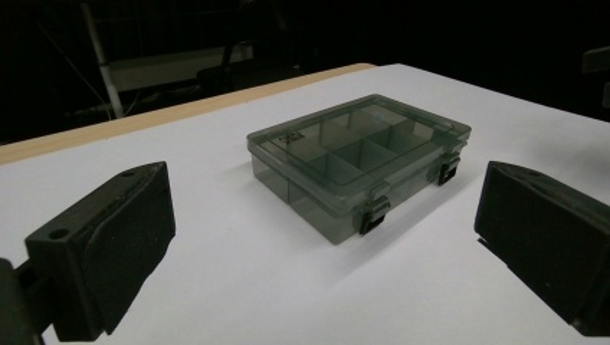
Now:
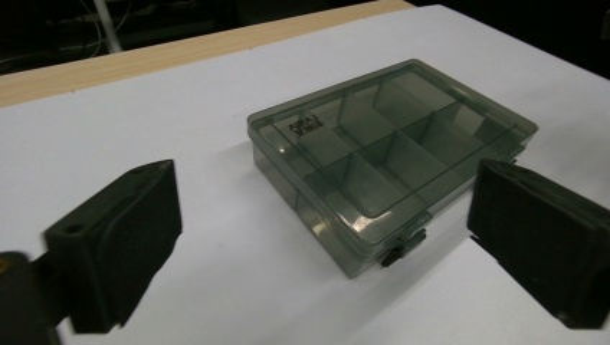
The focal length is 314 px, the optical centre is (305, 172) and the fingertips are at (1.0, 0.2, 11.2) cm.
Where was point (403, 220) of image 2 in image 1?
[366, 184]
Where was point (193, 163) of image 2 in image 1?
[204, 179]
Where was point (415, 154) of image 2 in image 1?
[377, 152]
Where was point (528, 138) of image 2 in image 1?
[464, 136]
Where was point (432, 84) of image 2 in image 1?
[391, 110]
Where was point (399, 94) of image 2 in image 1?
[365, 117]
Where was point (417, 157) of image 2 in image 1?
[379, 153]
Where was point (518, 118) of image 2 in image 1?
[455, 123]
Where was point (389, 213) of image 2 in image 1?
[355, 181]
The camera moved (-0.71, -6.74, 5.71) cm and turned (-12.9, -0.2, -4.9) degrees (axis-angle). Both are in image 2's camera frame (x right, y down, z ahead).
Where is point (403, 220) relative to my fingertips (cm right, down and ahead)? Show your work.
Match in image 1: (366, 184)
Lens distortion: small
Corrected for the turn = (366, 184) rotated by (12.9, 0.2, 4.9) degrees = (370, 118)
Parallax in y = 118 − 220 = -102 px
Pixels from centre = 118 − 172 = -54 px
Depth = (focal length × move down − pixels from centre × move ahead) / parallax = (314 × (-6.74) − (-54) × 5.71) / (-102) = (-2116.36 − (-308.34)) / (-102) = -1808.02 / (-102) = 17.7 cm
Right of the camera = (x − centre x) × depth / focal length = (403 − 305) × 17.7 / 314 = 5.5 cm
Down from the camera = (y − centre y) × depth / focal length = (220 − 172) × 17.7 / 314 = 2.7 cm
Offset = (right, down, depth) − fingertips = (5.5, 2.7, 17.7) − (1.0, 0.2, 11.2) = (4.5, 2.5, 6.5) cm
Between the fingers? no
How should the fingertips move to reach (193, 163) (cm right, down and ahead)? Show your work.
Match in image 1: (204, 179)
Lens distortion: small
Corrected for the turn = (204, 179) rotated by (12.9, 0.2, 4.9) degrees = (206, 99)
Parallax in y = 99 − 163 = -64 px
Pixels from centre = 99 − 172 = -73 px
Depth = (focal length × move down − pixels from centre × move ahead) / parallax = (314 × (-6.74) − (-73) × 5.71) / (-64) = (-2116.36 − (-416.83)) / (-64) = -1699.53 / (-64) = 26.6 cm
Right of the camera = (x − centre x) × depth / focal length = (193 − 305) × 26.6 / 314 = -9.5 cm
Down from the camera = (y − centre y) × depth / focal length = (163 − 172) × 26.6 / 314 = -0.8 cm
Offset = (right, down, depth) − fingertips = (-9.5, -0.8, 26.6) − (1.0, 0.2, 11.2) = (-10.5, -1.0, 15.4) cm
Between the fingers? no
